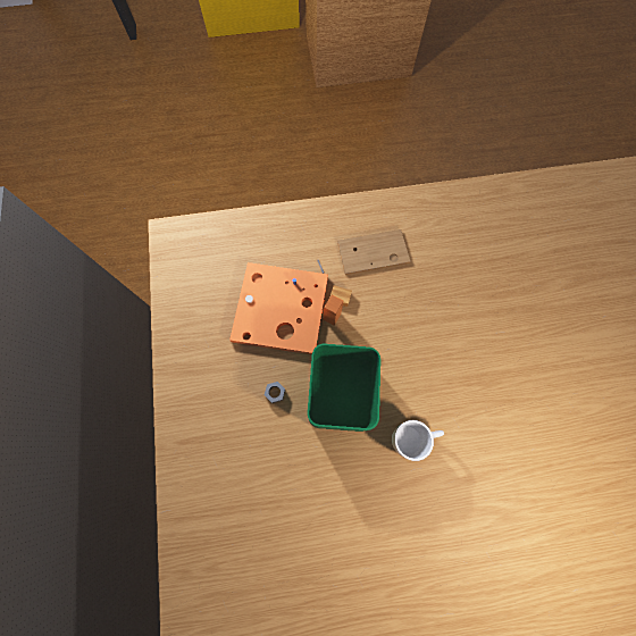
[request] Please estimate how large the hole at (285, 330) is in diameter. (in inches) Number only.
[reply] 1.5
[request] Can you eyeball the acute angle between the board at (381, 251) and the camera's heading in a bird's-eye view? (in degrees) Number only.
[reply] 78
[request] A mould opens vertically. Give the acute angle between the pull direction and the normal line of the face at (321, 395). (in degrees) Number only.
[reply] 0
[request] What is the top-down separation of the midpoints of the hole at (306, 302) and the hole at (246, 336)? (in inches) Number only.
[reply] 5.9
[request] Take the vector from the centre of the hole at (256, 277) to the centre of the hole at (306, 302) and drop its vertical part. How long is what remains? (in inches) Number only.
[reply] 5.0
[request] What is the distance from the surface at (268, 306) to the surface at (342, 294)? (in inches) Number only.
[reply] 6.5
